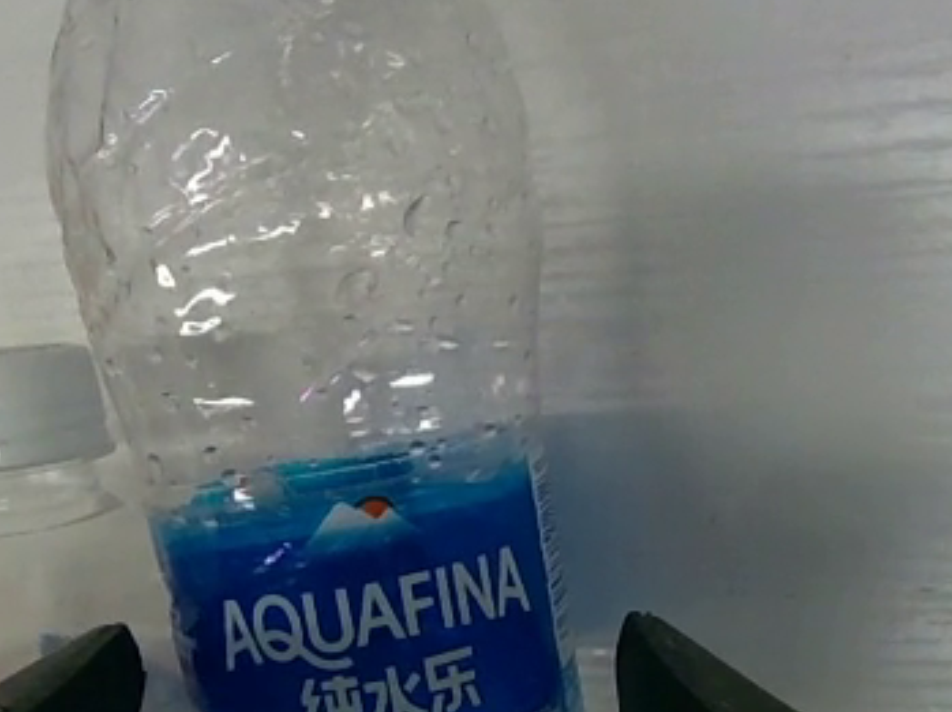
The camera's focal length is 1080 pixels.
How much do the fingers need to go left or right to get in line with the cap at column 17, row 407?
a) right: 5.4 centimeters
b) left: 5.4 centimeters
b) left: 5.4 centimeters
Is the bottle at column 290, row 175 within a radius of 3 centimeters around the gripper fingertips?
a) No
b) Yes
a) No
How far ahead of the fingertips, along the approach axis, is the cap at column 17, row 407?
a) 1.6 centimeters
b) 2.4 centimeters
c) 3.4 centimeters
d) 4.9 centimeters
c) 3.4 centimeters
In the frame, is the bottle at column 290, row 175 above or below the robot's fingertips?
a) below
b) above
b) above
